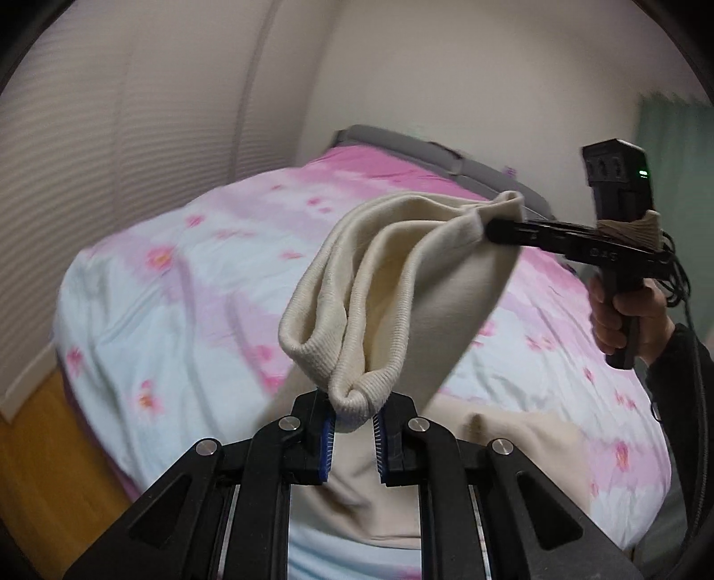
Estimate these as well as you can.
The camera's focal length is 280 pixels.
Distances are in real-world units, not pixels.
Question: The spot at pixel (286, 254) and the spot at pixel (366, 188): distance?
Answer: Somewhere around 790mm.

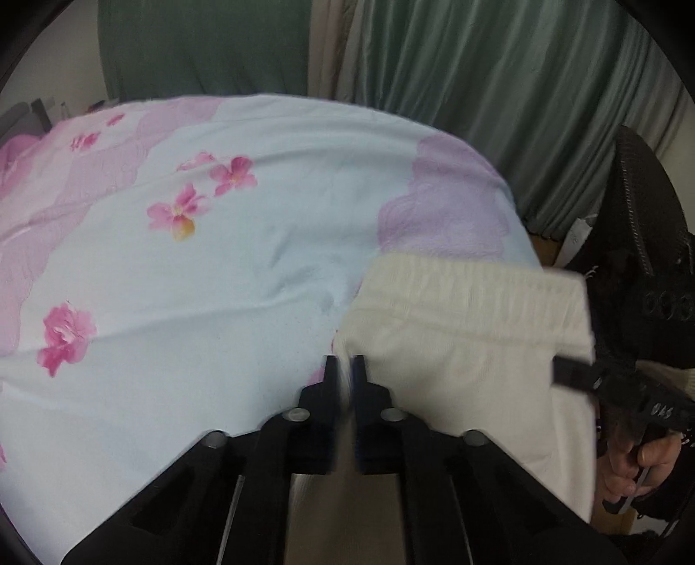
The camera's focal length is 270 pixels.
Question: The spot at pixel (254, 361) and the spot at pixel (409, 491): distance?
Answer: Somewhere around 113mm.

